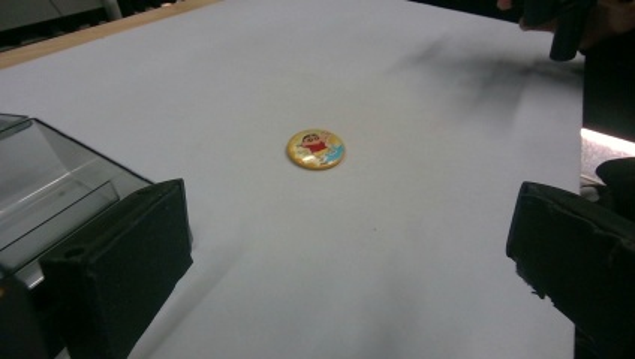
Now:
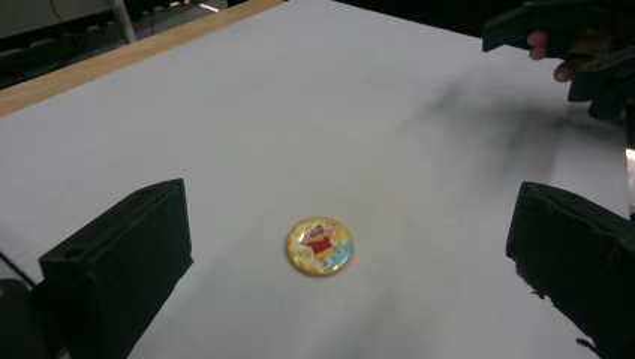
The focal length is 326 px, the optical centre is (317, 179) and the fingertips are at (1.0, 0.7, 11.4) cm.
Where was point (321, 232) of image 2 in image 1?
[317, 138]
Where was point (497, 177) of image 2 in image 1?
[470, 109]
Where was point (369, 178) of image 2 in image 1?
[358, 106]
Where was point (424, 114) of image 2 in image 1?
[407, 64]
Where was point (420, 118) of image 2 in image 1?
[403, 67]
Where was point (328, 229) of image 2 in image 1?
[323, 137]
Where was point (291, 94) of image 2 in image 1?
[286, 49]
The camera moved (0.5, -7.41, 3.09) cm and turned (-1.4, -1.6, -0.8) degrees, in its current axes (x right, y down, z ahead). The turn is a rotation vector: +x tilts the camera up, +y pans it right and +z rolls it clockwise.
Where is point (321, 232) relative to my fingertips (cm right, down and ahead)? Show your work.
Match in image 1: (317, 138)
Lens distortion: small
With the camera's turn undone = (317, 138) rotated by (1.4, 1.6, 0.8) degrees = (327, 130)
Shift in y = 130 - 232 = -102 px
Pixels from centre = 130 - 179 = -49 px
Depth = (focal length * move down - pixels from centre * move ahead) / shift = (326 * (-7.41) - (-49) * 3.09) / (-102) = (-2415.66 - (-151.41)) / (-102) = -2264.25 / (-102) = 22.2 cm
Right of the camera = (x - centre x) * depth / focal length = (321 - 317) * 22.2 / 326 = 0.3 cm
Down from the camera = (y - centre y) * depth / focal length = (232 - 179) * 22.2 / 326 = 3.6 cm
From the fingertips = (right, down, depth) - fingertips = (0.3, 3.6, 22.2) - (1.0, 0.7, 11.4) = (-0.7, 2.9, 10.8) cm
Would closing now pinch that exact spot? no
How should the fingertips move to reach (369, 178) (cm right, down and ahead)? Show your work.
Match in image 1: (358, 106)
Lens distortion: small
With the camera's turn undone = (358, 106) rotated by (1.4, 1.6, 0.8) degrees = (369, 98)
Shift in y = 98 - 178 = -80 px
Pixels from centre = 98 - 179 = -81 px
Depth = (focal length * move down - pixels from centre * move ahead) / shift = (326 * (-7.41) - (-81) * 3.09) / (-80) = (-2415.66 - (-250.29)) / (-80) = -2165.37 / (-80) = 27.1 cm
Right of the camera = (x - centre x) * depth / focal length = (369 - 317) * 27.1 / 326 = 4.3 cm
Down from the camera = (y - centre y) * depth / focal length = (178 - 179) * 27.1 / 326 = -0.1 cm
From the fingertips = (right, down, depth) - fingertips = (4.3, -0.1, 27.1) - (1.0, 0.7, 11.4) = (3.3, -0.8, 15.7) cm
Would closing now pinch that exact spot? no
